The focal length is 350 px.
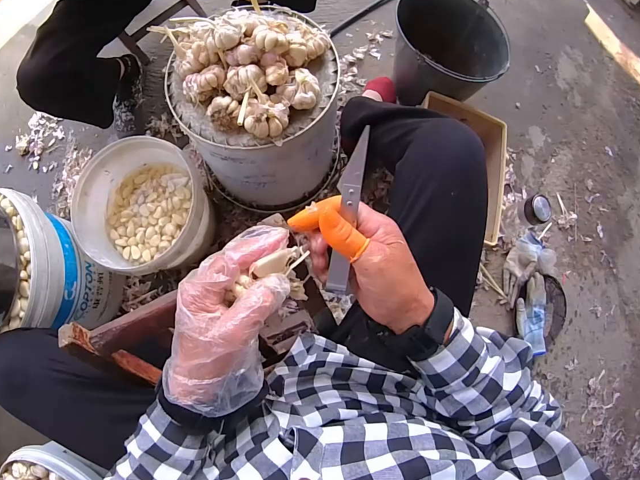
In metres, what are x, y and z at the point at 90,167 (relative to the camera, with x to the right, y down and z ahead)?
(-0.432, -0.135, 0.555)

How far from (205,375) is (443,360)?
0.206 m

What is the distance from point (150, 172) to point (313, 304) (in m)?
0.490

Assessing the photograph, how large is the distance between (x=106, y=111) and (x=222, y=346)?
711 millimetres

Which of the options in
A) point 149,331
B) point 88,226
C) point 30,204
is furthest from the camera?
point 88,226

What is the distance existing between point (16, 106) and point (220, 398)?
47.78 inches

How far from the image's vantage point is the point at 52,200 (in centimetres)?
77.9

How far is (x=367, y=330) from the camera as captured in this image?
334 mm

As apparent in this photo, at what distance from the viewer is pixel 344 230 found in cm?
27.4

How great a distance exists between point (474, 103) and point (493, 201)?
360mm

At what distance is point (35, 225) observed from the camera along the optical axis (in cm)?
43.6

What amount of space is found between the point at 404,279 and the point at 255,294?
0.118 m

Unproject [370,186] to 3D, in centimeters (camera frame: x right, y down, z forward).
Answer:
(12.3, -12.5, 83.1)

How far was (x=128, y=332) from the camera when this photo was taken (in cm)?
32.0

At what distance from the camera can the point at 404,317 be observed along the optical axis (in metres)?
0.288

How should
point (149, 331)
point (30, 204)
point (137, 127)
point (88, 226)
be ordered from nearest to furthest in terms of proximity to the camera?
point (149, 331) < point (30, 204) < point (88, 226) < point (137, 127)

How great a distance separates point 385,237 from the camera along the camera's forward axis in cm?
29.0

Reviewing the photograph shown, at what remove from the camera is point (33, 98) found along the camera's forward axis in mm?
437

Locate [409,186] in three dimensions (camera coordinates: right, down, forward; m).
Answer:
(0.116, -0.066, 0.438)

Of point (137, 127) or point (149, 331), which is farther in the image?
point (137, 127)

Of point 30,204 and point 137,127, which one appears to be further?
point 137,127

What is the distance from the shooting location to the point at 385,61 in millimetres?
878
